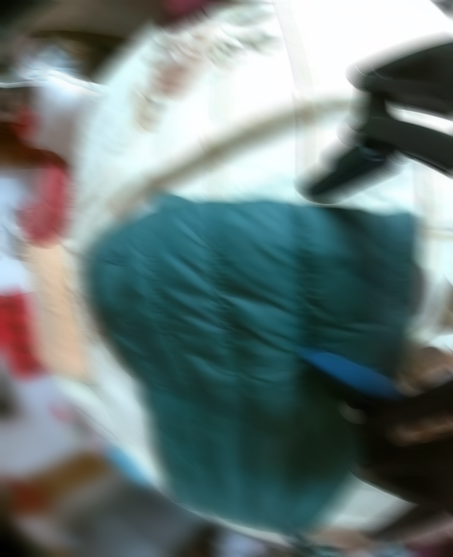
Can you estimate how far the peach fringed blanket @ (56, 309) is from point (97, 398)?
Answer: 17.1 in
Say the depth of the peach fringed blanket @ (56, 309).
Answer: Looks like 29.2 in.
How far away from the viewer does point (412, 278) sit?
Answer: Maybe 3.4 in.
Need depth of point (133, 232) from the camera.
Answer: Around 5.6 in.
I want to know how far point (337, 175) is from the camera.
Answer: The camera is 3.0 in from point (337, 175).
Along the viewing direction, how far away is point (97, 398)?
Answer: Its depth is about 31.3 in.
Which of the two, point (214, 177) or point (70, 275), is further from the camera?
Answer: Point (70, 275) is the farther one.
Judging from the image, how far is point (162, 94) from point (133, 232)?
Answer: Estimated: 10.3 in.
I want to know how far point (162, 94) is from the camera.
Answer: Depth: 9.5 in.
